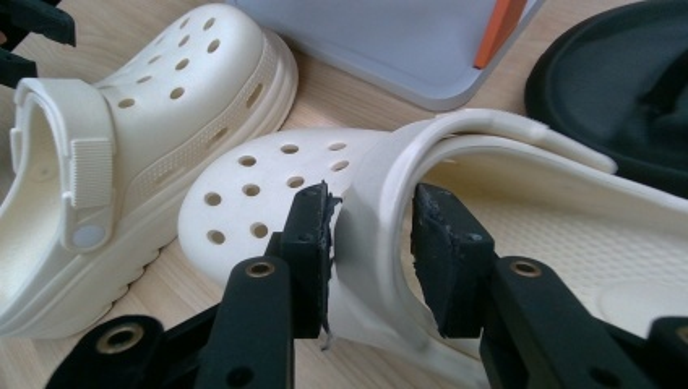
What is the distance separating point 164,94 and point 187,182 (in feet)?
0.18

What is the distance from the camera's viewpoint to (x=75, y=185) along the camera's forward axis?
173 millimetres

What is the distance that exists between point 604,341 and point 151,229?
23.6 centimetres

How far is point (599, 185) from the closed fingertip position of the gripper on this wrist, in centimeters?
8.2

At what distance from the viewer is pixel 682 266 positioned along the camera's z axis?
0.455 ft

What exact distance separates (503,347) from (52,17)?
1.123 feet

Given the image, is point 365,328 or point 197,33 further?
point 197,33

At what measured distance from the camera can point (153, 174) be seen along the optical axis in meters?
0.21

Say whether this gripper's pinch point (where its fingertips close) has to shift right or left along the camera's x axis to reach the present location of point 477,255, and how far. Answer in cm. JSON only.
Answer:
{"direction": "right", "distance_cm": 1.9}

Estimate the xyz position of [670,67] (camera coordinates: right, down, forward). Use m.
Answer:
(0.143, -0.055, 0.153)

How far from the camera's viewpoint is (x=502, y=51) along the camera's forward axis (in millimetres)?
215

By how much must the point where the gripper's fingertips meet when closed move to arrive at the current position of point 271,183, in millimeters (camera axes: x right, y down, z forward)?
(-45, -12, 65)

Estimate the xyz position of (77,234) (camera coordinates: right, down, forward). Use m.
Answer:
(-0.144, 0.022, 0.190)

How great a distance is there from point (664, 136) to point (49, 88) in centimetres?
29.4

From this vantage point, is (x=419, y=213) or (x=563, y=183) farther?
(x=563, y=183)

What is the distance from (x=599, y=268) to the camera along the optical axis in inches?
6.04

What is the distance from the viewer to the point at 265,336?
0.05 meters

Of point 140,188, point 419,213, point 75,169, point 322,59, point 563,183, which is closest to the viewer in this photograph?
point 419,213

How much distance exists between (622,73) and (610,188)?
0.09m

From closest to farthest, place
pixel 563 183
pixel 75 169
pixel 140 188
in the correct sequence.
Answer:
pixel 563 183 → pixel 75 169 → pixel 140 188

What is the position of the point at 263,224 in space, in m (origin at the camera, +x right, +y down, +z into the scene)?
(-0.037, 0.014, 0.166)

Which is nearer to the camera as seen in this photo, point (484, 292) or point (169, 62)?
point (484, 292)

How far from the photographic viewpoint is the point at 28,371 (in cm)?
23.9

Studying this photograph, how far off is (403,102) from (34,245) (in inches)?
10.37

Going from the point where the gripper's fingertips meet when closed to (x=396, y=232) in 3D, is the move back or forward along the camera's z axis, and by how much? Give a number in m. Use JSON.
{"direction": "back", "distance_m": 0.020}

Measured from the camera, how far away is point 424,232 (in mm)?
92

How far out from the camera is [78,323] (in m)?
0.23
